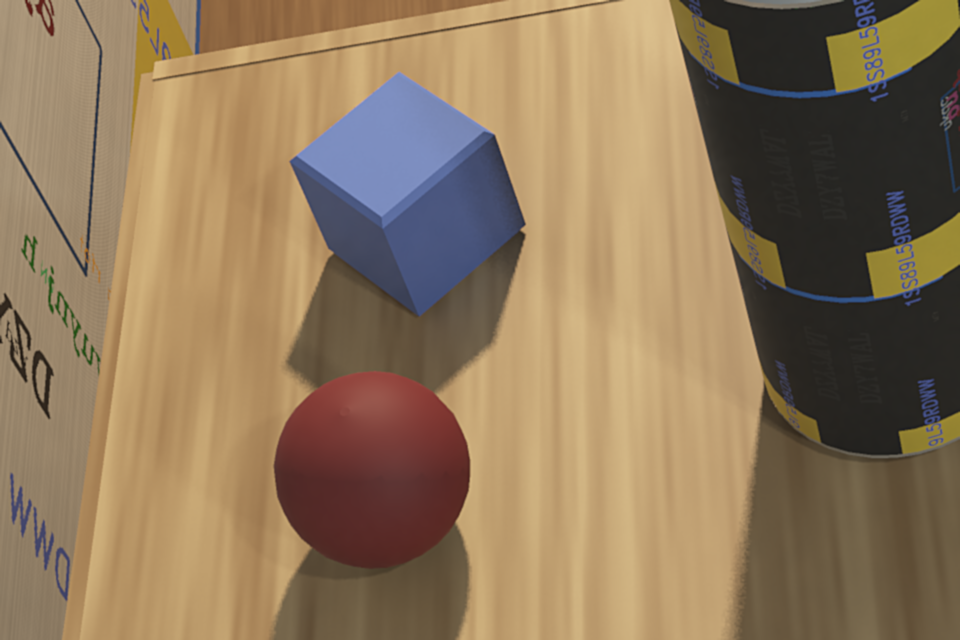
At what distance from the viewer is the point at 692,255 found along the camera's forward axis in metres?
0.527

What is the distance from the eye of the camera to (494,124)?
0.567 m

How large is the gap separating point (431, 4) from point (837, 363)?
0.746 metres

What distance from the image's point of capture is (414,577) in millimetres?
491

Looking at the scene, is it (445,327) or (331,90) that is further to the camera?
(331,90)

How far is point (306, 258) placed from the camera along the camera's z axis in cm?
55.5

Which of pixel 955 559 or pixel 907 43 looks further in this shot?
pixel 955 559

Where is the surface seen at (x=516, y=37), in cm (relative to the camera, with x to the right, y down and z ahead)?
(0.9, -6.9, 58.4)

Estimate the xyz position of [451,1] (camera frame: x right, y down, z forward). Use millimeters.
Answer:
(-14, -156, 1176)

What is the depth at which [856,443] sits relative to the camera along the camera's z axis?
47.5 cm

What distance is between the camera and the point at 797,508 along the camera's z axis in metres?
0.479

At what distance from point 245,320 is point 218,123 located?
6.6 cm

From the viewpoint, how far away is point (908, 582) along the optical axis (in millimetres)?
462

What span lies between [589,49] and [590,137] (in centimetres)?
2.9

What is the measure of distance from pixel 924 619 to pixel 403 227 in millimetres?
140

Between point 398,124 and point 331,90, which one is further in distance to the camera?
point 331,90

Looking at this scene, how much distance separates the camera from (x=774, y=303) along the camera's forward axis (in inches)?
17.78

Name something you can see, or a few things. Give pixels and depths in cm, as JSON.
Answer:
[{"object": "cube", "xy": [409, 192], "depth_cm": 51.3}]
